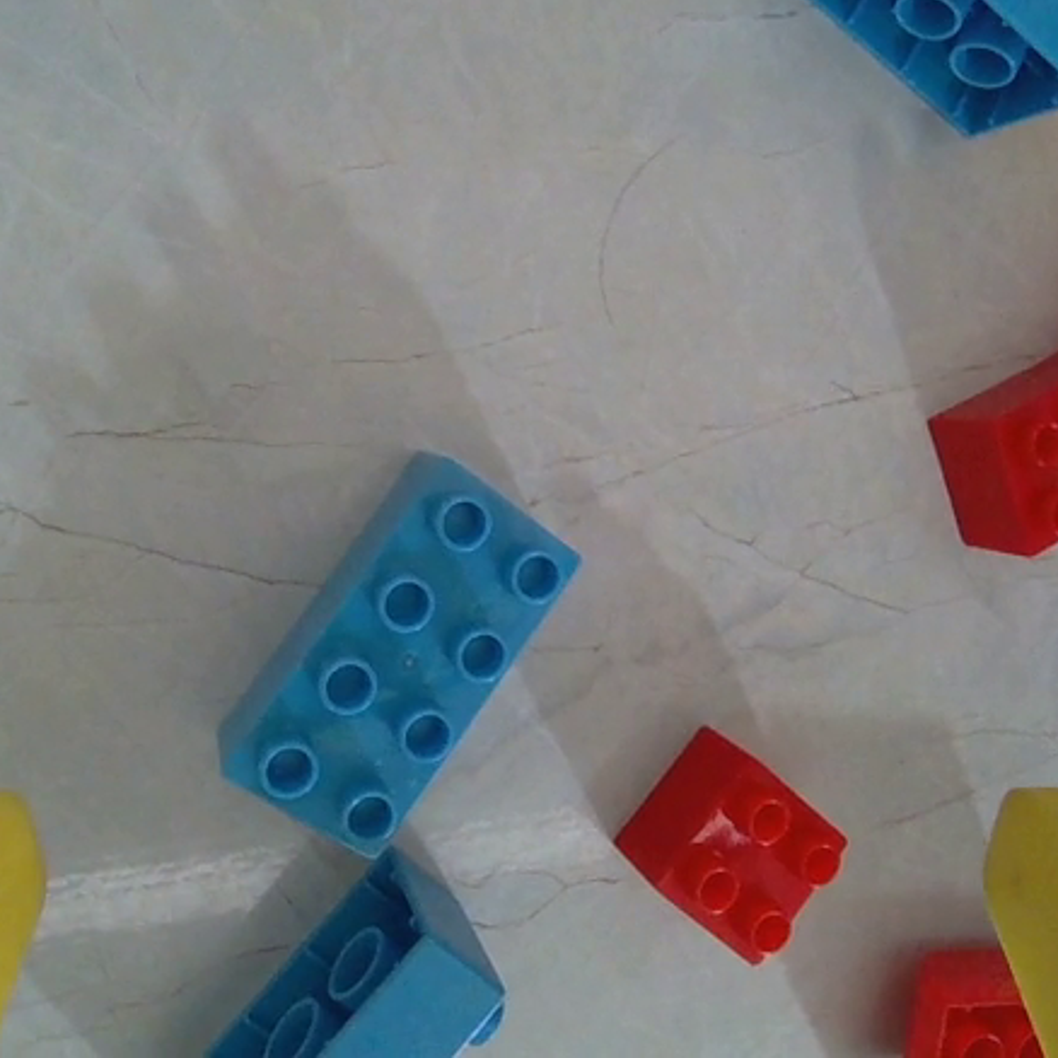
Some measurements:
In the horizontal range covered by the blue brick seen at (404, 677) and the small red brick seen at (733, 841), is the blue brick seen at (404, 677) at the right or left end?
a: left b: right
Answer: a
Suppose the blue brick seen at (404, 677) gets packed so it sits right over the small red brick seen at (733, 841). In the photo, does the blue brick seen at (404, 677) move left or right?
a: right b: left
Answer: a
